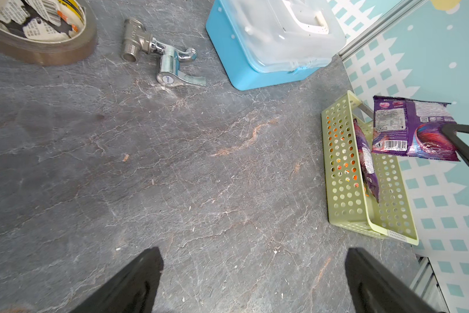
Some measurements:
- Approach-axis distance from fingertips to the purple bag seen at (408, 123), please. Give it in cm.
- Roughly 30.0 centimeters.
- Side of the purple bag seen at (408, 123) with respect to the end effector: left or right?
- My answer: right.
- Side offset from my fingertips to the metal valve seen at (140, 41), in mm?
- 146 millimeters to the left, roughly.
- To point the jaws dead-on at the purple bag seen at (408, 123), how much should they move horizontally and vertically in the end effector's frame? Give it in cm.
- Move 31.1 centimeters to the right and 3.8 centimeters down.
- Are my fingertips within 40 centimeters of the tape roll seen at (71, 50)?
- Yep.
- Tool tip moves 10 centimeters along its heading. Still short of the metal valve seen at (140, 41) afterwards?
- Yep.
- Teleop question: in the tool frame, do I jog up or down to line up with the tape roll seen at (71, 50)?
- In the gripper's own frame, the vertical direction toward the tape roll seen at (71, 50) is up.
